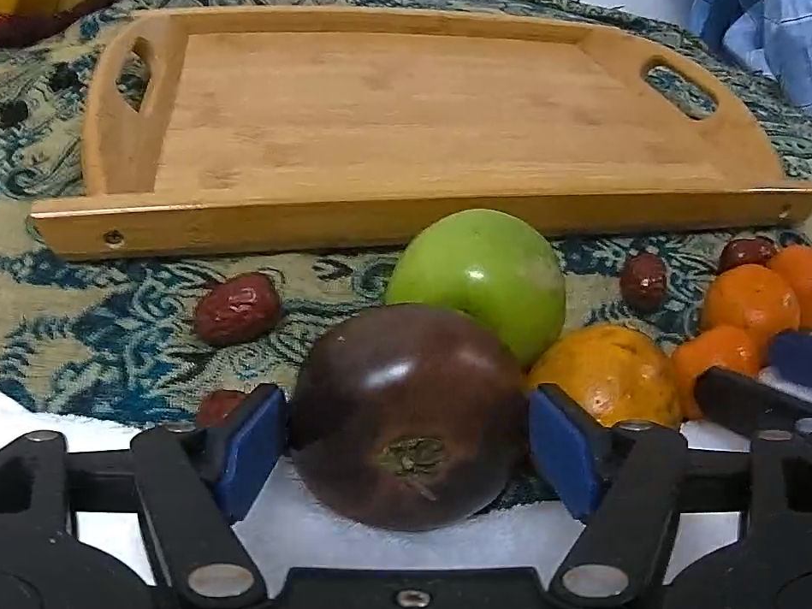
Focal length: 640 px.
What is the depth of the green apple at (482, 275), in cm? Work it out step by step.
Real span ~ 5.4 cm
Edge pixels: (410, 242), (565, 314)
Apparent span = sqrt((565 - 410)**2 + (314 - 242)**2) = 171 px
Depth = focal length * real span / apparent span = 640 * 5.4 / 171 = 20.2 cm
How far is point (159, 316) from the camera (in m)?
0.215
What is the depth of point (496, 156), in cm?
31.6
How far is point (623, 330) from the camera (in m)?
0.181
